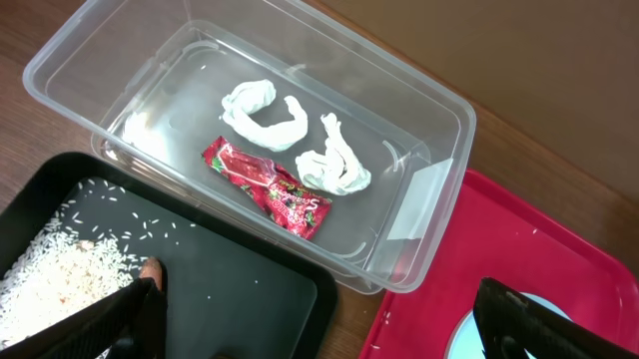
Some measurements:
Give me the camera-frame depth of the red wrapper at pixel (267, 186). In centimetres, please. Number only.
32.1
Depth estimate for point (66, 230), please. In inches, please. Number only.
11.2
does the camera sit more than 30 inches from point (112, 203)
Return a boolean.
False
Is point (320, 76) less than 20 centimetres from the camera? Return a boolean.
False
